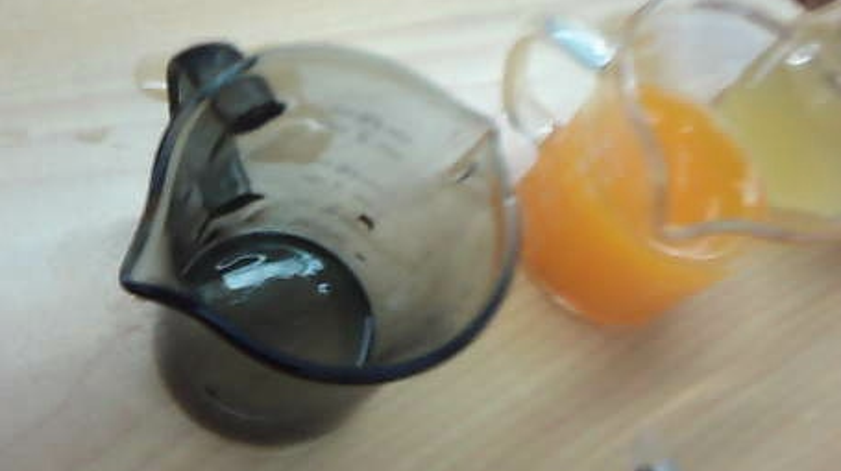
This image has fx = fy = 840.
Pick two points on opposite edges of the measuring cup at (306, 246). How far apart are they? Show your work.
Physical size ≈ 5.5 cm
Edges: (144, 209), (503, 291)
Size in the image = √((503 - 144)² + (291 - 209)²) = 368 px
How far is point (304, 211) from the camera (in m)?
0.183
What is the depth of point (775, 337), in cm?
22.1
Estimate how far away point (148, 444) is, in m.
0.162
